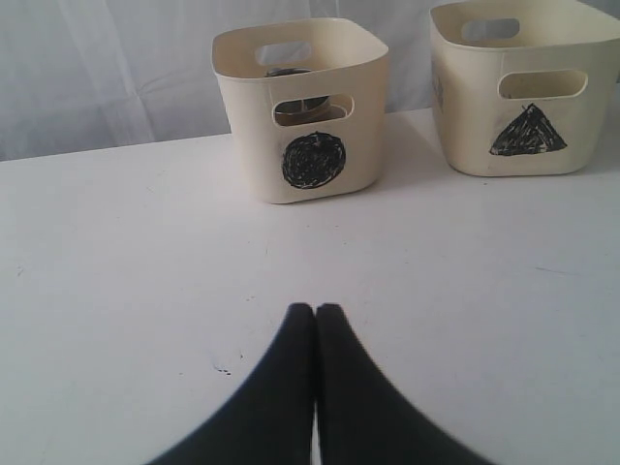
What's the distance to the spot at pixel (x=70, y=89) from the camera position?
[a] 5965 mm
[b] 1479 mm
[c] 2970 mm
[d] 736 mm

[d] 736 mm

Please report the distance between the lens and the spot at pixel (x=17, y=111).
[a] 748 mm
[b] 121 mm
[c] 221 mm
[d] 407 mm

[a] 748 mm

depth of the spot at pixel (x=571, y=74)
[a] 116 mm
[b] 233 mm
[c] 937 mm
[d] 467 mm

[d] 467 mm

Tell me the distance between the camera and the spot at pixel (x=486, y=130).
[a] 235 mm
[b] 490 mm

[b] 490 mm

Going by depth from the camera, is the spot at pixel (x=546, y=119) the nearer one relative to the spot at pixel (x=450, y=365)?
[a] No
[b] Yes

[a] No

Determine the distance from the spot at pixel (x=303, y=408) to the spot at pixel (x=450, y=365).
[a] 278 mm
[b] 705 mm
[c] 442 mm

[a] 278 mm

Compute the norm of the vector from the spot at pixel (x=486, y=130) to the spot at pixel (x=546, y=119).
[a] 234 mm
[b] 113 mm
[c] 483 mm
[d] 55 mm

[d] 55 mm

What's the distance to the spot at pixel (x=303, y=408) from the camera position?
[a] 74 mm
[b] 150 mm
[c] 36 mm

[a] 74 mm

